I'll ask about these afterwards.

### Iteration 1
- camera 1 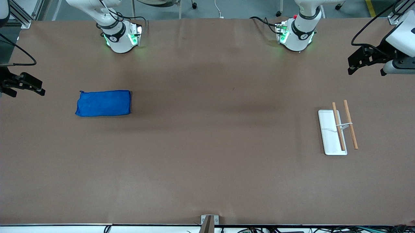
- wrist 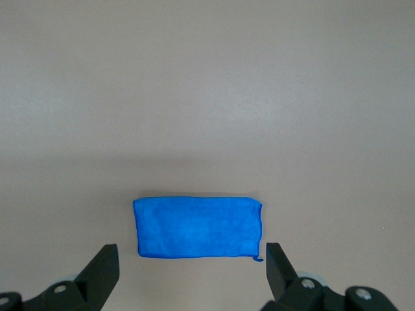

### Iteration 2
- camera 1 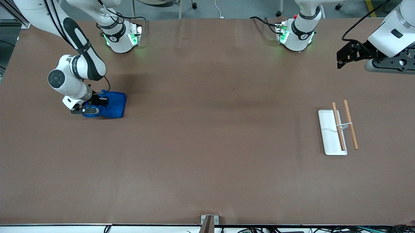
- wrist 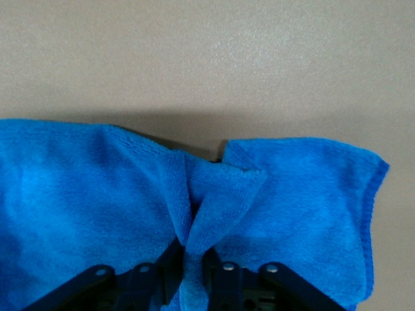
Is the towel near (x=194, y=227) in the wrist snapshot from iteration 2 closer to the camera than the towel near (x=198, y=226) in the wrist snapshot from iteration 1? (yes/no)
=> Yes.
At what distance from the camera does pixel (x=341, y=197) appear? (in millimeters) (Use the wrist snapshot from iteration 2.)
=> Around 133 mm.
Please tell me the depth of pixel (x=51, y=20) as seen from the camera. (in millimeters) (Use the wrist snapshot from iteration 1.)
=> Around 541 mm.
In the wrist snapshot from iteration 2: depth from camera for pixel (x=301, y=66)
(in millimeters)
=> Around 130 mm.
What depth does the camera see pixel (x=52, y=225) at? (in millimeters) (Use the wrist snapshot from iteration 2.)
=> Around 134 mm.
